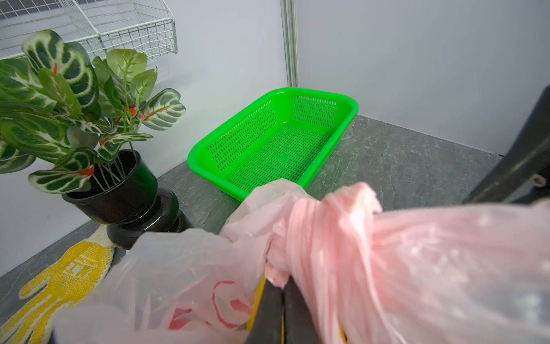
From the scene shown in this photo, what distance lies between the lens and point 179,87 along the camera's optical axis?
1.675 feet

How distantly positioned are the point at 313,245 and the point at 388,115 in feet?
2.156

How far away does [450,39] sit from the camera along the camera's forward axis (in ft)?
1.420

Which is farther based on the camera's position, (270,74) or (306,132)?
(270,74)

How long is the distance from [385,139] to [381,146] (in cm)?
2.9

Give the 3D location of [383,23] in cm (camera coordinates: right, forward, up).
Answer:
(27.6, 50.3, 35.5)

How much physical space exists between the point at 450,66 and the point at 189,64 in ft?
2.102

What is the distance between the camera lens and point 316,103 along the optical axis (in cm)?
54.3

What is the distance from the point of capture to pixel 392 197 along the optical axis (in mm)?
388

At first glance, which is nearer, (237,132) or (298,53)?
(237,132)

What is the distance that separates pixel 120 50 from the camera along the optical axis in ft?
0.699

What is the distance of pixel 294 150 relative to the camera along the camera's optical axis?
20.57 inches

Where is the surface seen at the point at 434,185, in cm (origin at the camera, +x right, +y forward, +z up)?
(32.3, 39.6, -3.0)

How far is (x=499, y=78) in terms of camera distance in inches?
16.27

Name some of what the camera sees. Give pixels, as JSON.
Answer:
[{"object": "knot", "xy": [327, 232]}]

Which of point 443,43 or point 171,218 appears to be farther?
point 443,43

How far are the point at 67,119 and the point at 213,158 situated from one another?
0.278 m

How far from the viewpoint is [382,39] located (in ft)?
1.711
